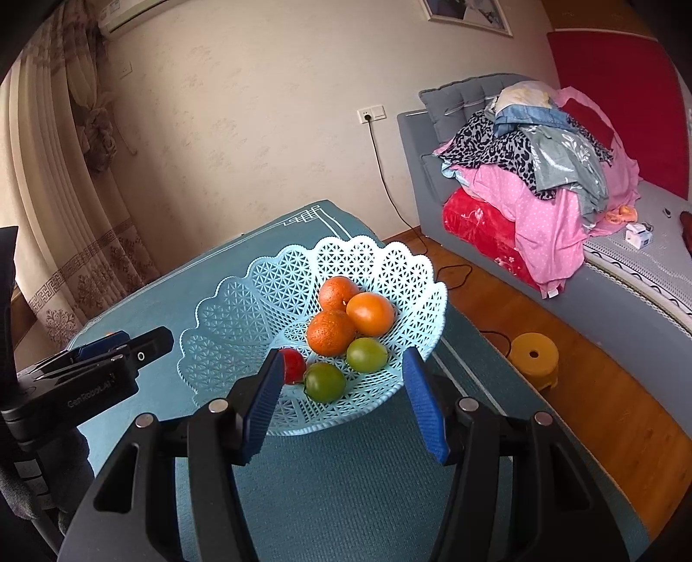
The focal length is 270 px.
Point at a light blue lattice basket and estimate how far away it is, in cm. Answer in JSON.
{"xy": [242, 311], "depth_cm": 25.4}
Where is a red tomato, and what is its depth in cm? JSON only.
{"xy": [294, 365], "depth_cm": 18.7}
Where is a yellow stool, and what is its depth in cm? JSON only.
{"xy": [534, 357], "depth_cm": 69.5}
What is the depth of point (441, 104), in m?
1.215
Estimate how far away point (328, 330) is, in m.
0.197
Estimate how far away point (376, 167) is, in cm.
153.1
